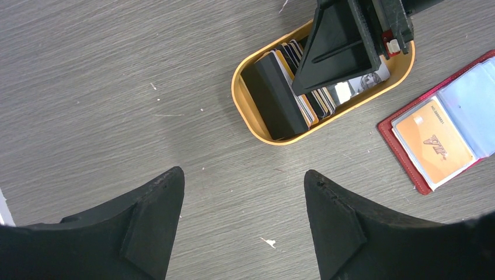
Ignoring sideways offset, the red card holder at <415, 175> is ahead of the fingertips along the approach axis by 0.079 meters.
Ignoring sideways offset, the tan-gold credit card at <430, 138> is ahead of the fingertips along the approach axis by 0.108 meters.
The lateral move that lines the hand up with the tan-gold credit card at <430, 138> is 0.216 meters right.
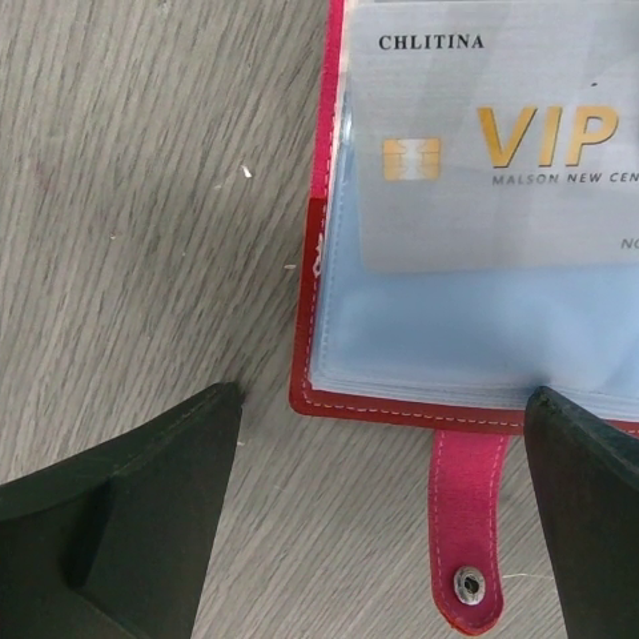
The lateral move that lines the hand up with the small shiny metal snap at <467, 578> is 0.024 meters right.
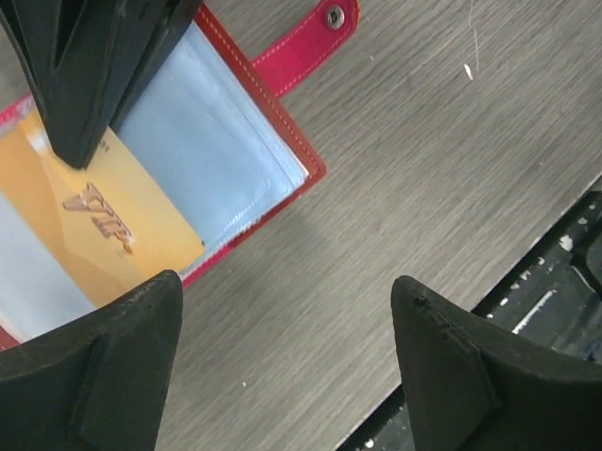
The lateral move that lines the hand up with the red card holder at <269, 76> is 0.008 meters left.
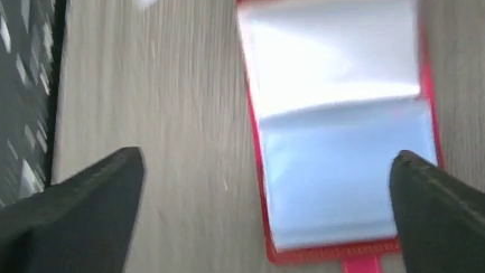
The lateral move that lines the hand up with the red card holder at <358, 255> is 0.050 meters right.
